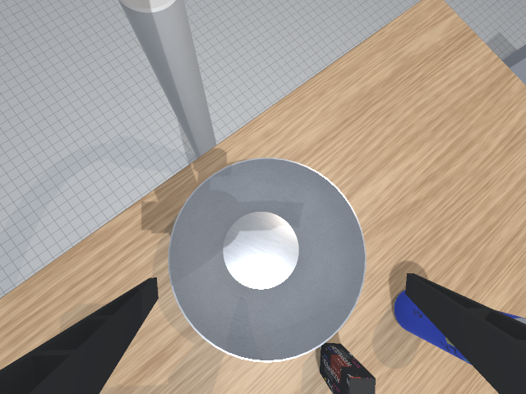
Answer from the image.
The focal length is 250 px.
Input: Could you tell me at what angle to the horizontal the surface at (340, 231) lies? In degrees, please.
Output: 70
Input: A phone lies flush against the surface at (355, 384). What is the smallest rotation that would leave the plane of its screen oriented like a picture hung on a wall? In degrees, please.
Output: 90
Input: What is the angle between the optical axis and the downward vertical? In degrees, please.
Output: 12
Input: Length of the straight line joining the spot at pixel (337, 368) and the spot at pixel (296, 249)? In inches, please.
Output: 5.0
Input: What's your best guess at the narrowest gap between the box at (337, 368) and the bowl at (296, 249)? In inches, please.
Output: 1.8
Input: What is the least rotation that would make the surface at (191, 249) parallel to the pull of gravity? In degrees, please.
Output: 23
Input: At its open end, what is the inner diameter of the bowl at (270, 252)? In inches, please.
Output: 6.9
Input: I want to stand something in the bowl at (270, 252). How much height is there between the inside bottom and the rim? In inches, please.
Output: 3.6
